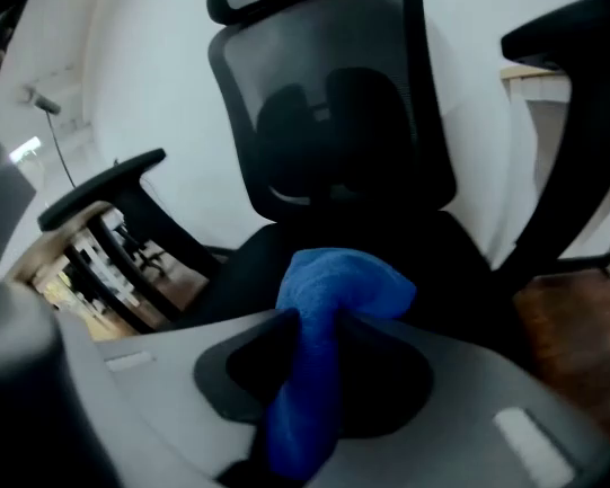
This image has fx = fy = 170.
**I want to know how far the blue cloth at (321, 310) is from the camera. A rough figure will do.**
I'd say 10 centimetres.

